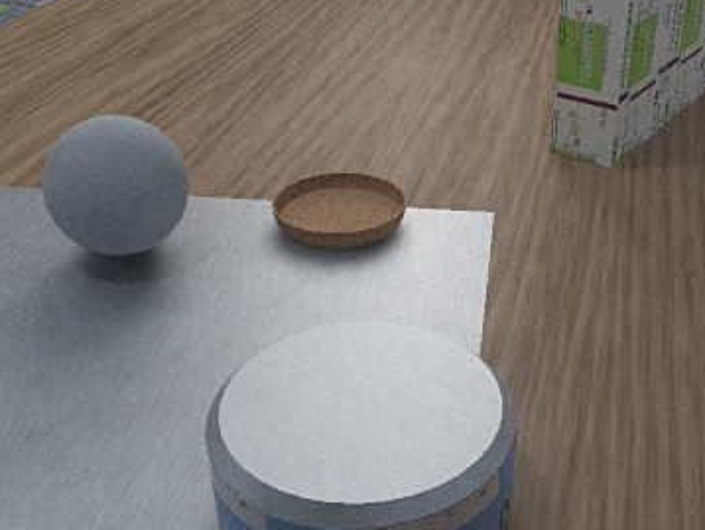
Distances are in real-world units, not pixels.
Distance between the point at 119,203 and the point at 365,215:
0.108 meters
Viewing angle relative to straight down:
59°
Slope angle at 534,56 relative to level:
0°
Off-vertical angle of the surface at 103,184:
27°
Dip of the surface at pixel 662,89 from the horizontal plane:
90°
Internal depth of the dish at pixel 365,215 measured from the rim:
0.007 meters
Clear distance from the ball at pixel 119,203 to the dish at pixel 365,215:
0.036 meters
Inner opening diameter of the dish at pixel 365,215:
0.057 meters
